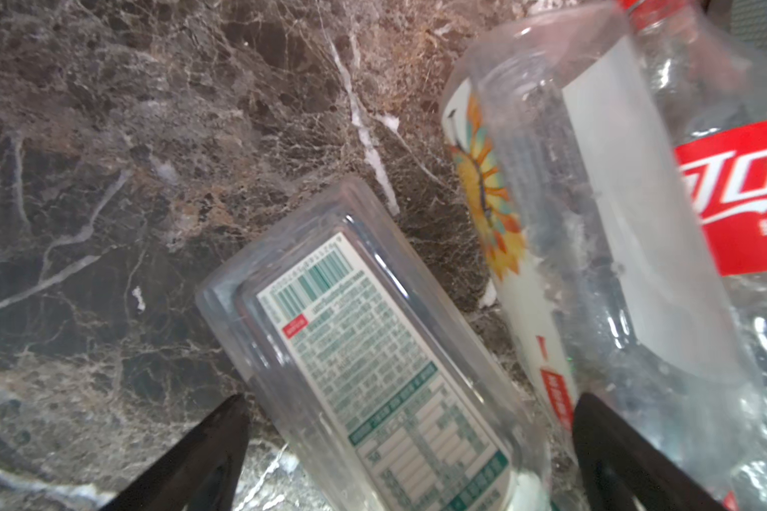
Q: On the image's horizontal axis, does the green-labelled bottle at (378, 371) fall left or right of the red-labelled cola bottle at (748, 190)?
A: Left.
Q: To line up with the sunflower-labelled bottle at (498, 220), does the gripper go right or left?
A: Right.
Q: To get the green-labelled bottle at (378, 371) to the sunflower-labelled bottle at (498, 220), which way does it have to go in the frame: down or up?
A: Up.
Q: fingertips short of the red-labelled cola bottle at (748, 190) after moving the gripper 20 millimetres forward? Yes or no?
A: Yes.
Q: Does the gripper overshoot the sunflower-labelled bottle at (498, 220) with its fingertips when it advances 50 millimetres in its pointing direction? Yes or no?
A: Yes.
